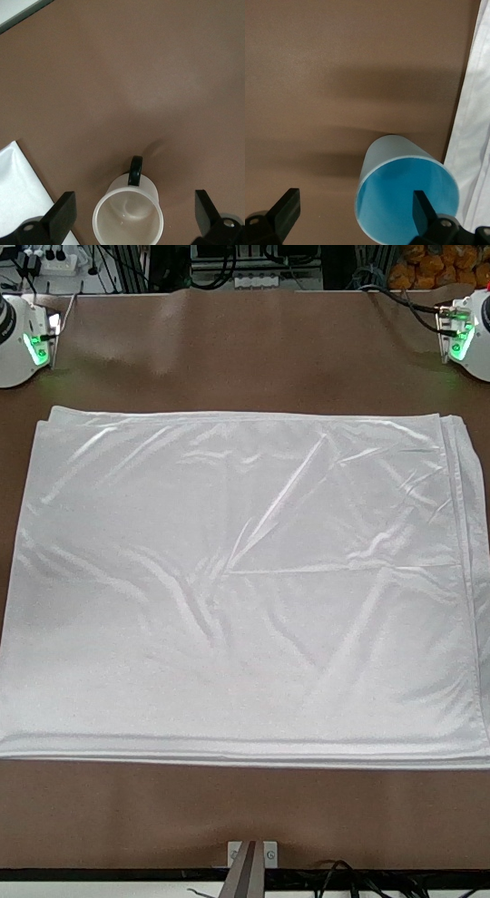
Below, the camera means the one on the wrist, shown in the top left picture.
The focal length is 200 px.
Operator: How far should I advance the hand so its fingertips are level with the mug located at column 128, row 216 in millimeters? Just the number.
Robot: 182
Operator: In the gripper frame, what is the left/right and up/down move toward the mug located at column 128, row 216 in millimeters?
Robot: left 24; down 134
